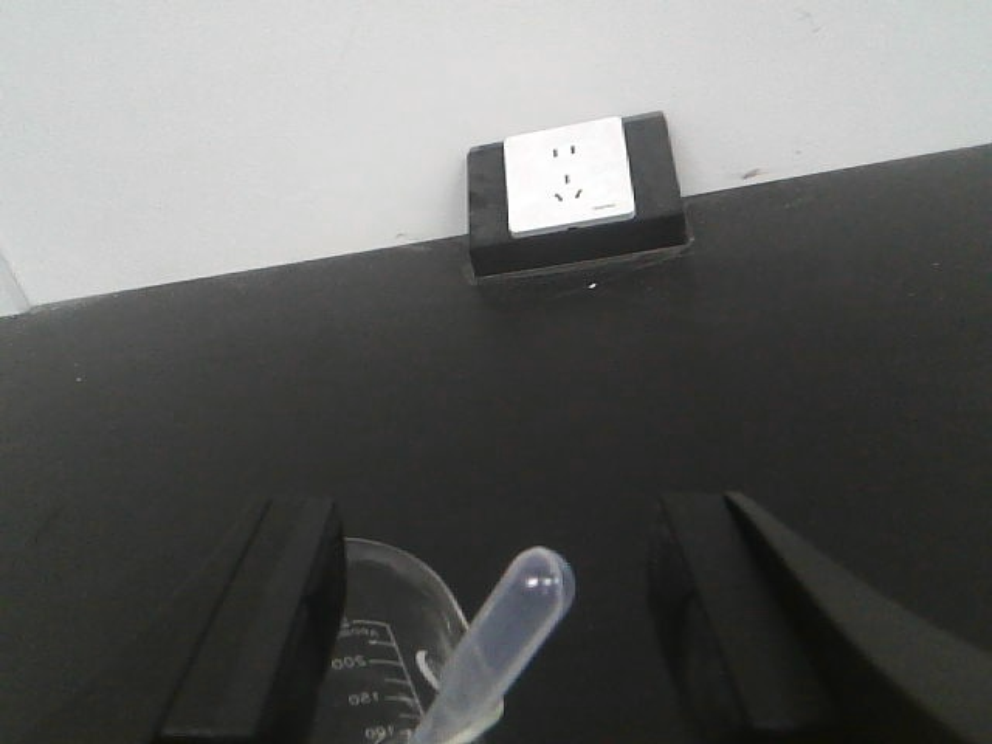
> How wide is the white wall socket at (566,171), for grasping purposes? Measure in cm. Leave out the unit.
8.6
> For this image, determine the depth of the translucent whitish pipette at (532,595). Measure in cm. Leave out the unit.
12.6
